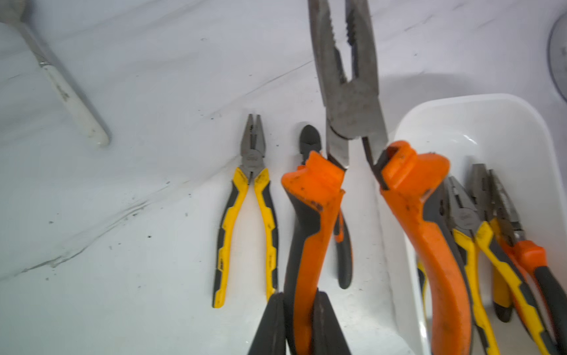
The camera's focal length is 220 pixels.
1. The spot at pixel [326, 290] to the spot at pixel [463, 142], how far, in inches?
About 9.0 in, straight-line.
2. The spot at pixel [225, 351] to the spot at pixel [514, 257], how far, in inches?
About 11.5 in, straight-line.
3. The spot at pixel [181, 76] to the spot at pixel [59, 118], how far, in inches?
About 4.6 in, straight-line.
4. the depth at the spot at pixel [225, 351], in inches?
Its depth is about 8.7 in.
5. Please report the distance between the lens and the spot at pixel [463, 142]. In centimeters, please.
Estimated at 25.6 cm.
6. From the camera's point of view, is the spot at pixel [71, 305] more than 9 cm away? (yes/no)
yes
